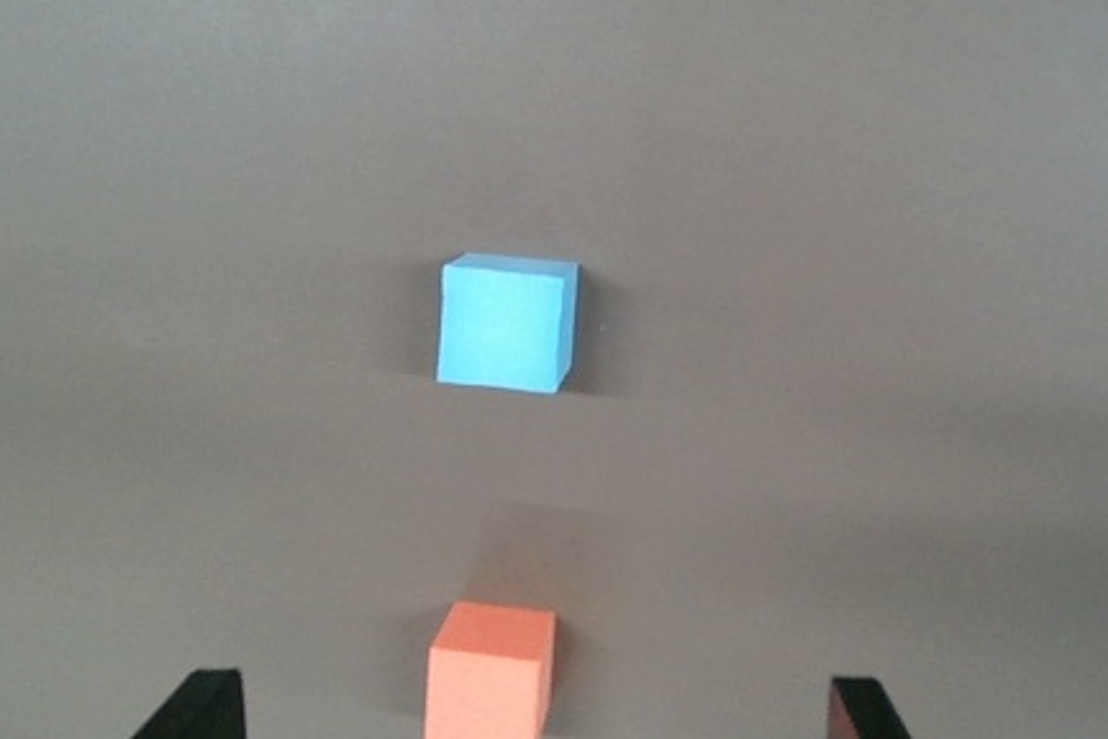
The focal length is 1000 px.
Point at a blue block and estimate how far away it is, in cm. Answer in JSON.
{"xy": [506, 306], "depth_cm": 49.2}
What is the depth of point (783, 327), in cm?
54.6
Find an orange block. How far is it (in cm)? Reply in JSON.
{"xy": [493, 653], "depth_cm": 54.5}
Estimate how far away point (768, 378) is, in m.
0.55
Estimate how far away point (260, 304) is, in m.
0.56
